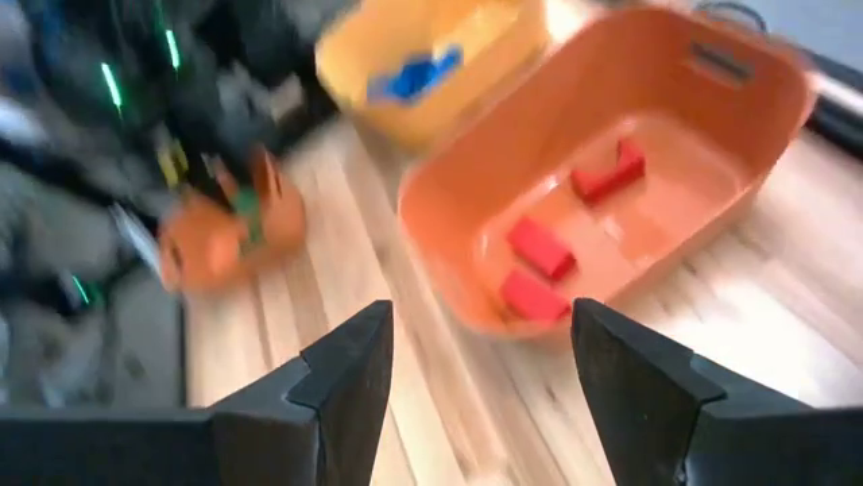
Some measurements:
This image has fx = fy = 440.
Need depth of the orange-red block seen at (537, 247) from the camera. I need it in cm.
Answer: 39.6
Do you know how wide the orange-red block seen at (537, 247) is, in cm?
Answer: 3.3
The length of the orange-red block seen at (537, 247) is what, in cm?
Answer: 6.4
